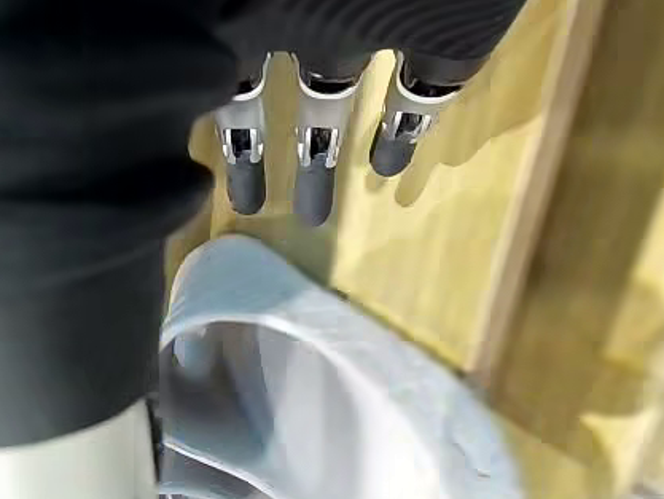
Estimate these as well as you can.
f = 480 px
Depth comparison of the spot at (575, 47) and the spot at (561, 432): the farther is the spot at (561, 432).
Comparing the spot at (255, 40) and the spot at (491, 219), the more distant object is the spot at (491, 219).
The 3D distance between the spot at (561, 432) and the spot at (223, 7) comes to 319mm.
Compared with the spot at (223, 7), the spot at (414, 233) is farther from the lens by 120mm.
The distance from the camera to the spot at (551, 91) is 131mm.
